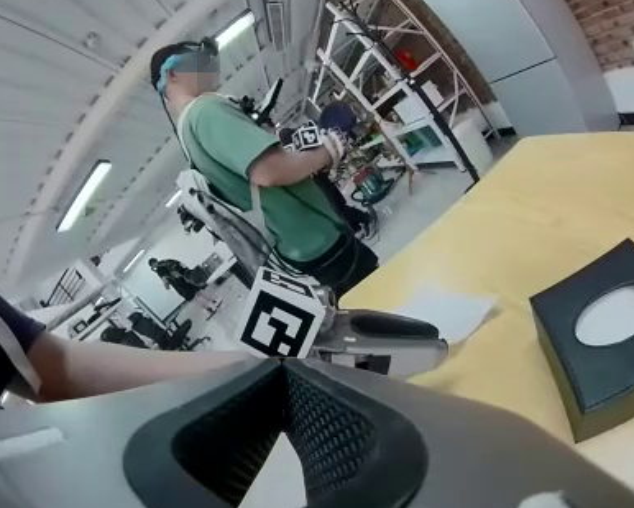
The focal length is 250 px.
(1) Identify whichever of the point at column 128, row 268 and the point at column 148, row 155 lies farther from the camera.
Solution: The point at column 128, row 268.
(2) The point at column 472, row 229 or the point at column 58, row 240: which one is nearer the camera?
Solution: The point at column 472, row 229.
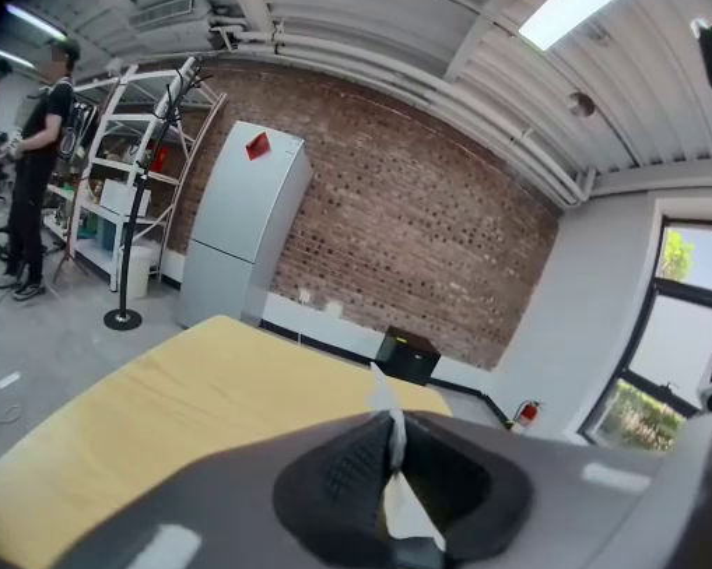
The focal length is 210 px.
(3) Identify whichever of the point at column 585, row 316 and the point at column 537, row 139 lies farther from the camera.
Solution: The point at column 537, row 139.
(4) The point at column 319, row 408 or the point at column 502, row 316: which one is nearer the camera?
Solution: The point at column 319, row 408.
